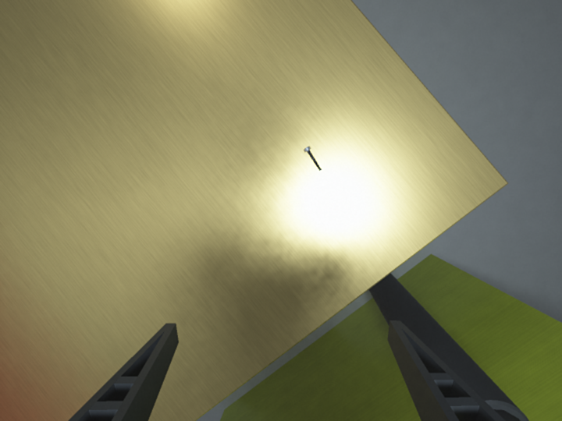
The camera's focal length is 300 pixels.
The z-distance from the camera to the spot at pixel (544,165) is 112.5 centimeters.
Comparing how far the bolt seen at (312,157) and the spot at pixel (446,12) are from the camera, the nearer is the bolt seen at (312,157).
The spot at pixel (375,201) appears at a camera distance of 38.0 centimeters.
Depth-wise, of the spot at pixel (267,267) and the spot at pixel (443,297), the nearer is the spot at pixel (267,267).
The straight-line distance between the spot at pixel (411,118) and the spot at pixel (384,189) is 9.1 centimeters.
